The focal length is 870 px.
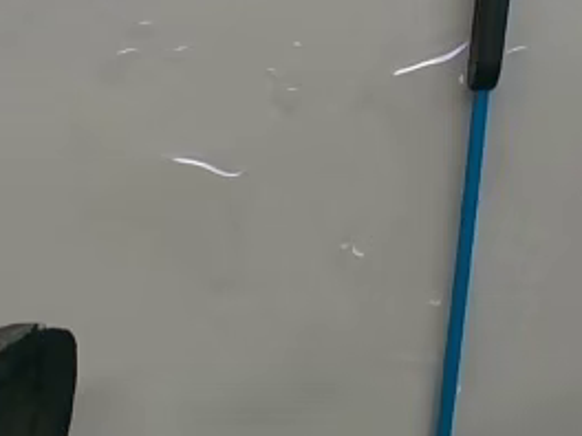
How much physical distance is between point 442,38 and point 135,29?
4.6 cm

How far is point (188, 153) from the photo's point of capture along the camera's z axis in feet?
0.436

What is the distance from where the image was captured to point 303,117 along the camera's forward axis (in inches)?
5.21

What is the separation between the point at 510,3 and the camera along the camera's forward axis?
134 mm

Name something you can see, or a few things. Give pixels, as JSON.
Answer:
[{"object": "net", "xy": [446, 417]}]

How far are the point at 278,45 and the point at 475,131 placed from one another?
3.2 centimetres

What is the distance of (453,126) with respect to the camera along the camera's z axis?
13.0 centimetres

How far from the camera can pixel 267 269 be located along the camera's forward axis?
0.130 m

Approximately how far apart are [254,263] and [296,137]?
0.065ft

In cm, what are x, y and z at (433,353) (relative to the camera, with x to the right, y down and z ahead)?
(2.1, 2.0, 12.6)

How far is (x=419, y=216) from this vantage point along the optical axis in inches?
5.08

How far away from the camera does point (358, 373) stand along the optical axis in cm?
12.7

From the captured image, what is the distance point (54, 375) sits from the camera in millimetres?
93

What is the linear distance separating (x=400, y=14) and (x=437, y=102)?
0.57 inches

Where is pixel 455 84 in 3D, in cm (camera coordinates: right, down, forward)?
(2.5, -2.0, 13.1)
